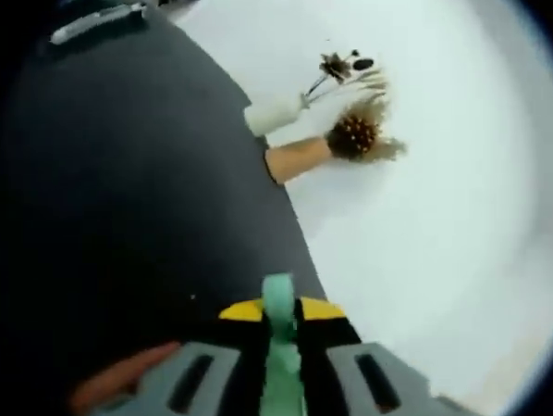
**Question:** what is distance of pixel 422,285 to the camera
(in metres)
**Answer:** Close to 0.570 metres.

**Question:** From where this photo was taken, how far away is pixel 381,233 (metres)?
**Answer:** About 0.559 metres.

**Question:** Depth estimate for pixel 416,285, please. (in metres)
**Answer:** Pixel 416,285 sits about 0.574 metres away.

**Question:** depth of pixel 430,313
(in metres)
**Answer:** Approximately 0.588 metres.

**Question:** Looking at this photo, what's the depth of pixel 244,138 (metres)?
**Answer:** 0.322 metres from the camera.

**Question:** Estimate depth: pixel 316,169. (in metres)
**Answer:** Looks like 0.552 metres.

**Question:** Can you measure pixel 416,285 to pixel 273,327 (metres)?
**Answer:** About 0.776 metres, straight-line.

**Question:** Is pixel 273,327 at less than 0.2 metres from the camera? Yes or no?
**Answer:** Yes.

